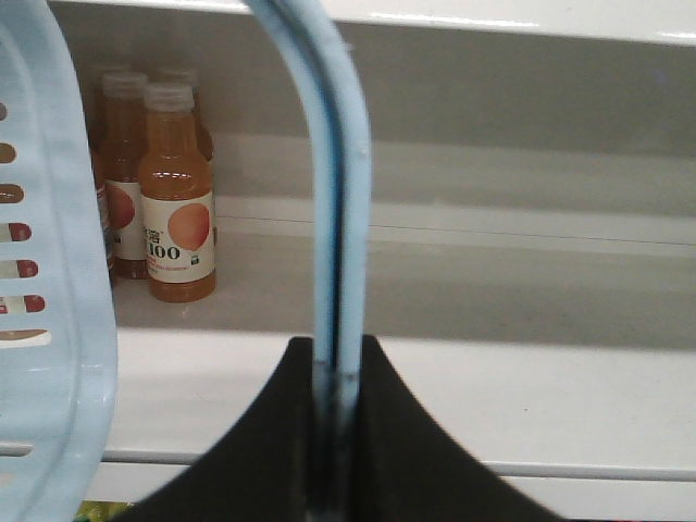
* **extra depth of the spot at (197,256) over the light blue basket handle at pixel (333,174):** 39.5 cm
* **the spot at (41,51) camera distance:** 16.9 cm
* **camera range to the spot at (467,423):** 38.3 cm
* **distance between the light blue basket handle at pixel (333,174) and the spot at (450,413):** 33.9 cm
